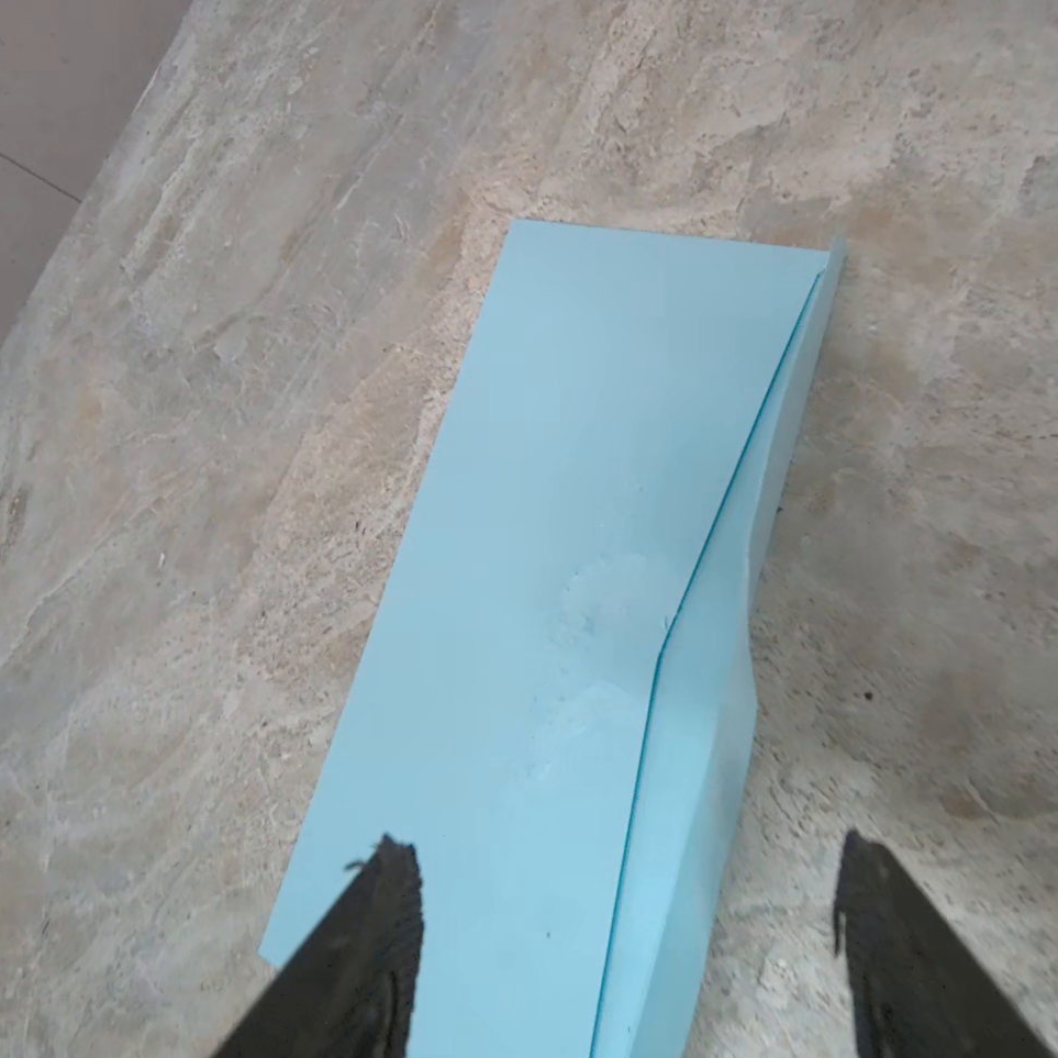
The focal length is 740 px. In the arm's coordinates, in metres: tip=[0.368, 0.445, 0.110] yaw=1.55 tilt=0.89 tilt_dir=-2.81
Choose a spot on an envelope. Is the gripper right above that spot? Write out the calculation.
Envelope: pixel (568, 483)
Going straight down, the gripper lands at: (770, 827)
Offset right in the picture ~ -0.052 m
Offset up in the picture ~ 0.084 m
Picture right, in the arm's axes = (cos(yaw), sin(yaw)) = (cos(1.55), sin(1.55)) = (0.021, 1.000)
Picture up, in the arm's axes = (-sin(yaw), cos(yaw)) = (-1.000, 0.021)
Move = offset right * picture right + offset up * picture up = -0.052 * (0.021, 1.000) + 0.084 * (-1.000, 0.021) = (-0.085, -0.050) m
New position = tip + move = (0.368, 0.445) + (-0.085, -0.050) = (0.283, 0.395) m
Distance to move = sqrt((-0.085)**2 + (-0.050)**2) = 0.099 m
Lined up (within 0.02 m)? 0.099 >= 0.02, so no
